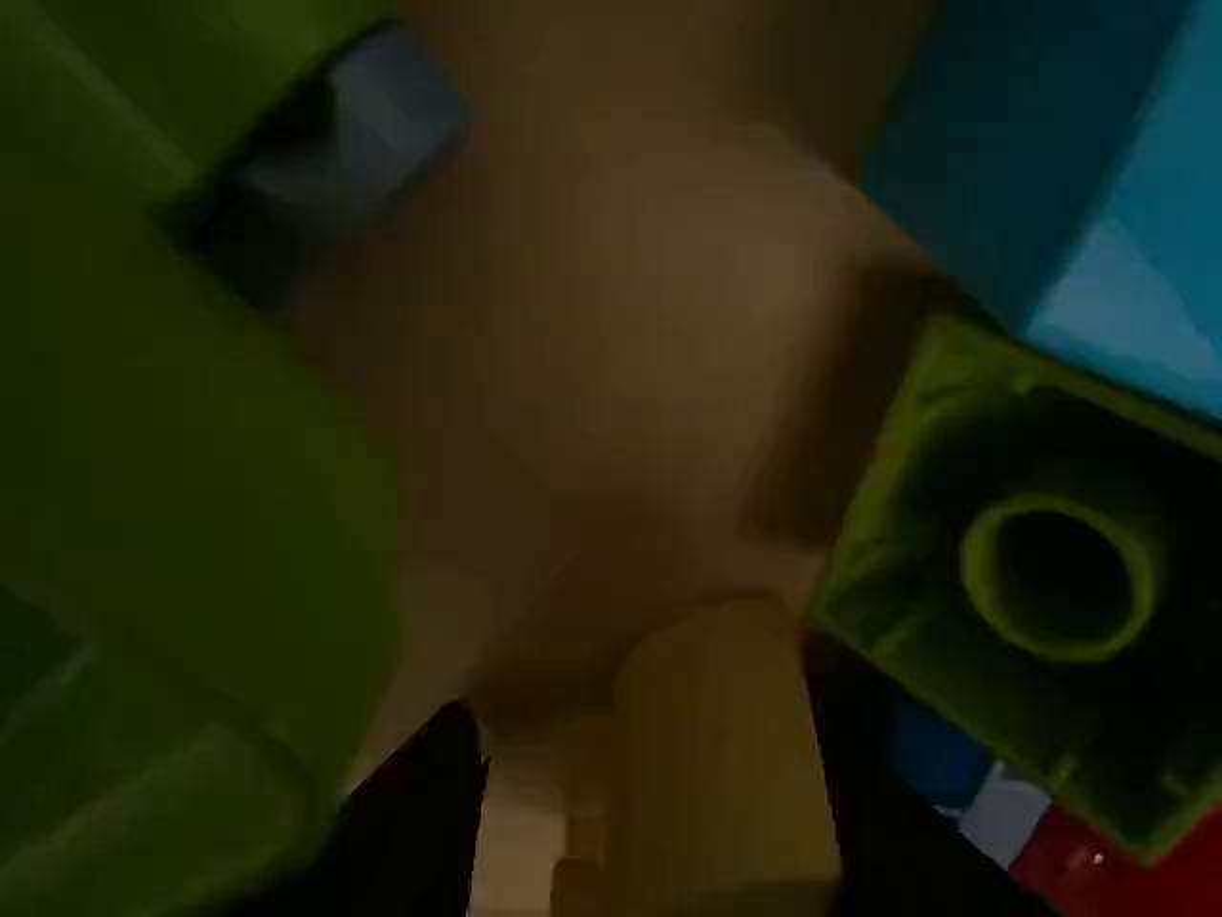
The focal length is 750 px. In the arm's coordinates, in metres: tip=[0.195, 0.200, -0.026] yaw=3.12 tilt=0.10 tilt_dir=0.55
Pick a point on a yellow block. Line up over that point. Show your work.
Yellow block: pixel (724, 767)
Going straight down, the gripper lands at: (631, 736)
Offset right in the picture ≈ 0.011 m
Offset up in the picture ≈ 0.020 m (measured in the arm's xy plane; from this camera angle, the point appears below the landing spot)
Picture right, in the arm's axes = (cos(yaw), sin(yaw)) = (cos(3.12), sin(3.12)) = (-1.000, 0.022)
Picture up, in the arm's axes = (-sin(yaw), cos(yaw)) = (-0.022, -1.000)
Move = offset right × picture right + offset up × picture up = 0.011 × (-1.000, 0.022) + 0.020 × (-0.022, -1.000) = (-0.011, -0.020) m
Goal = tip + move = (0.195, 0.200) + (-0.011, -0.020) = (0.184, 0.180) m
Length of the move = √((-0.011)² + (-0.020)²) = 0.023 m
Lined up before moving (within 0.02 m)? 0.023 ≥ 0.02, so no
